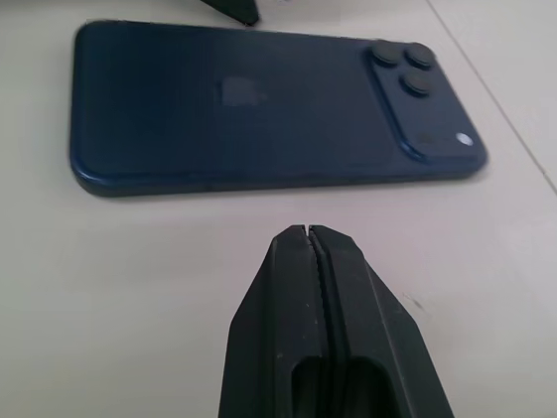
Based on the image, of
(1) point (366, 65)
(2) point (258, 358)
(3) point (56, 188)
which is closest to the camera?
(2) point (258, 358)

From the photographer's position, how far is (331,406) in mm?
62

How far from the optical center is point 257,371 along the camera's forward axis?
0.057 metres

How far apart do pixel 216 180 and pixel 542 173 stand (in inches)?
7.73

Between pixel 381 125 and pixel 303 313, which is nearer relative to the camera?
pixel 303 313

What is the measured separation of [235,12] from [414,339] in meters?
0.207

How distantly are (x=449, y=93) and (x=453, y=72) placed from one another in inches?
1.57

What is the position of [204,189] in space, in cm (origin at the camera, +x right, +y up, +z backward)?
(-3.1, 0.8, -16.3)

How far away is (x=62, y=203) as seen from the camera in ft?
0.500

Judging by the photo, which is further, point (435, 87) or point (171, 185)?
point (435, 87)

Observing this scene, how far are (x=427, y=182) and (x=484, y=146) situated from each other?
0.040m

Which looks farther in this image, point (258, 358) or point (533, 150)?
point (533, 150)

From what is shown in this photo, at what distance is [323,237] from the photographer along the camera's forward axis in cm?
8.3

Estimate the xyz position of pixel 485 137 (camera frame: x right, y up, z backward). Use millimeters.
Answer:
(124, 43, -237)

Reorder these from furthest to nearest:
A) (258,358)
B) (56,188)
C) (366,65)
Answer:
(366,65), (56,188), (258,358)

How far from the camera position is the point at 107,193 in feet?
0.500

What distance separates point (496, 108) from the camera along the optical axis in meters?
0.251

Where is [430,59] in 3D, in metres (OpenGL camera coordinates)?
(0.091, 0.090, -0.235)

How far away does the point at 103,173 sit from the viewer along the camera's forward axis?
14.9 cm

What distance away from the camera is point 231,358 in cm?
6.2

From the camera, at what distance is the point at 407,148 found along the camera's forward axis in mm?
201
